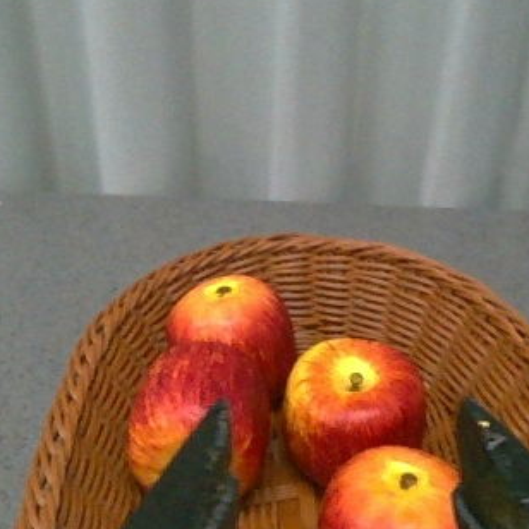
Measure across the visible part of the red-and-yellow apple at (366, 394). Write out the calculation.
True span ~ 6.7 cm
Opposite edges: (284, 428), (418, 374)
Span in pixels = sqrt((418 - 284)**2 + (428 - 374)**2) = 144 px
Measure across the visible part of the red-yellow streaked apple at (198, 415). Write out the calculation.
True span ~ 6.4 cm
Opposite edges: (130, 411), (271, 421)
Span in pixels = sqrt((271 - 130)**2 + (421 - 411)**2) = 141 px
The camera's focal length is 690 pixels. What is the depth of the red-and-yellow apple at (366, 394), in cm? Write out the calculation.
Distance = focal length * true span / span in pixels = 690 * 6.7 / 144 = 32.1 cm
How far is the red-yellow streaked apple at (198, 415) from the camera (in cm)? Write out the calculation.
Distance = focal length * true span / span in pixels = 690 * 6.4 / 141 = 31.3 cm
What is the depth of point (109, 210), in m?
0.634
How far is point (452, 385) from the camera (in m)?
0.387
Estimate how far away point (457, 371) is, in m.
0.388
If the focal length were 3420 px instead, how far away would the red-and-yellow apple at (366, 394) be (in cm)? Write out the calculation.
Distance = focal length * true span / span in pixels = 3420 * 6.7 / 144 = 159.1 cm
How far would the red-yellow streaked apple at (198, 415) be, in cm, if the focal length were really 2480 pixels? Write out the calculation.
Distance = focal length * true span / span in pixels = 2480 * 6.4 / 141 = 112.6 cm
